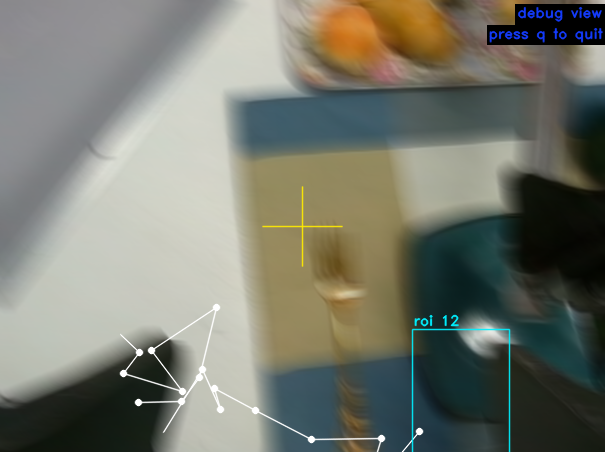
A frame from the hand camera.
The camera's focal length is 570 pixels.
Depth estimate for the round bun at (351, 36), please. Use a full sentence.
The camera sees the round bun at (351, 36) at a depth of 51.6cm.

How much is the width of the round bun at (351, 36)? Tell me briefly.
The round bun at (351, 36) is approximately 6.6cm in width.

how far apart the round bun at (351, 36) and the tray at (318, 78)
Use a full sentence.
The actual distance between the round bun at (351, 36) and the tray at (318, 78) is close to 5.0cm.

